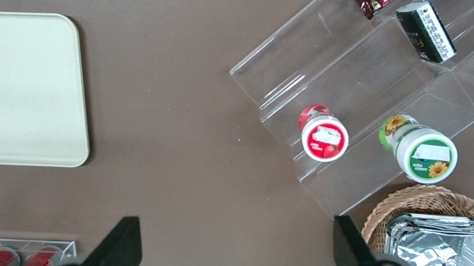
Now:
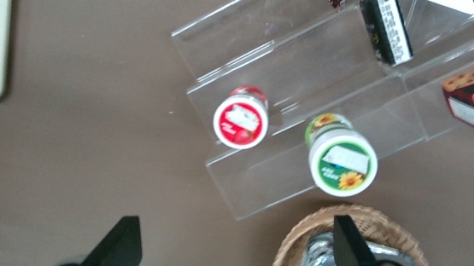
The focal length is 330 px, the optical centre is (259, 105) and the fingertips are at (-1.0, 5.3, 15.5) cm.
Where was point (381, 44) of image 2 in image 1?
[426, 47]
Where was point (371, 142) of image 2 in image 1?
[445, 134]
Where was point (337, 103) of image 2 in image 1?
[401, 105]
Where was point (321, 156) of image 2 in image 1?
[410, 155]
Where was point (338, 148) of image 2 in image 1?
[423, 146]
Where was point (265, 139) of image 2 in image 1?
[347, 148]
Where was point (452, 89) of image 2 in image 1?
out of view
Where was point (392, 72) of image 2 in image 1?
[441, 69]
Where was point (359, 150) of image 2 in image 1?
[441, 143]
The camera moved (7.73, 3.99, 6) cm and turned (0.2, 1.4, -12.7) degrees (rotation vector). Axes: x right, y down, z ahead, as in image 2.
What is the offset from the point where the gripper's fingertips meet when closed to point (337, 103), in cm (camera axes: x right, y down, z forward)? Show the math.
In image 1: (401, 105)
Lens distortion: small
Corrected for the turn = (401, 105) rotated by (-0.2, -1.4, 12.7) degrees = (388, 136)
Parallax in x = 388 − 337 = 51 px
Pixels from centre = 388 − 259 = 129 px
Depth = (focal length × move right − pixels from centre × move ahead) / parallax = (330 × 7.73 − 129 × 6) / 51 = (2550.9 − 774) / 51 = 1776.9 / 51 = 34.8 cm
Right of the camera = (x − centre x) × depth / focal length = (337 − 259) × 34.8 / 330 = 8.2 cm
Down from the camera = (y − centre y) × depth / focal length = (103 − 105) × 34.8 / 330 = -0.2 cm
Offset = (right, down, depth) − fingertips = (8.2, -0.2, 34.8) − (-1.0, 5.3, 15.5) = (9.2, -5.5, 19.3) cm
Would closing now pinch that exact spot? no
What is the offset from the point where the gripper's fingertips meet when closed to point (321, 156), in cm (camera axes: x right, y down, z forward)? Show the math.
In image 1: (410, 155)
Lens distortion: small
Corrected for the turn = (410, 155) rotated by (-0.2, -1.4, 12.7) degrees = (386, 186)
Parallax in x = 386 − 321 = 65 px
Pixels from centre = 386 − 259 = 127 px
Depth = (focal length × move right − pixels from centre × move ahead) / parallax = (330 × 7.73 − 127 × 6) / 65 = (2550.9 − 762) / 65 = 1788.9 / 65 = 27.5 cm
Right of the camera = (x − centre x) × depth / focal length = (321 − 259) × 27.5 / 330 = 5.2 cm
Down from the camera = (y − centre y) × depth / focal length = (156 − 105) × 27.5 / 330 = 4.2 cm
Offset = (right, down, depth) − fingertips = (5.2, 4.2, 27.5) − (-1.0, 5.3, 15.5) = (6.2, -1.1, 12.0) cm
Would closing now pinch that exact spot? no
